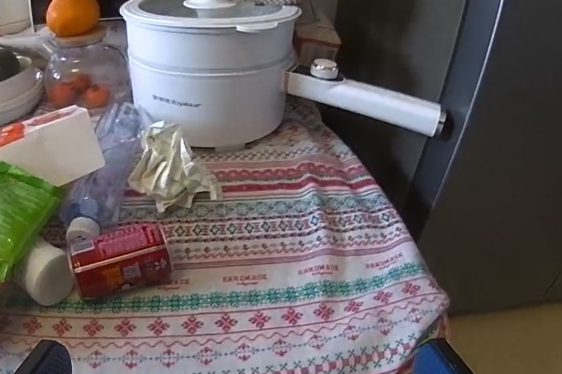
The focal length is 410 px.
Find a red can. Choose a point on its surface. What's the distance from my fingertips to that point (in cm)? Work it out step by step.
Where the fingertips would meet: pixel (247, 338), depth ≈ 12.9 cm
Red can: pixel (127, 257), depth ≈ 31.9 cm
Ahead = object depth - fingertip depth = 31.9 - 12.9 = 19.0 cm
Right of the fingertips ≈ -9.4 cm
Down from the fingertips ≈ -1.1 cm
Straight-line distance = √(ahead² + right² + down²) = √(19.0² + (-9.4)² + (-1.1)²) = 21.2 cm
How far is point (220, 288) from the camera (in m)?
0.356
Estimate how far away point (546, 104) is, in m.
0.411
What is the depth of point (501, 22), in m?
0.345
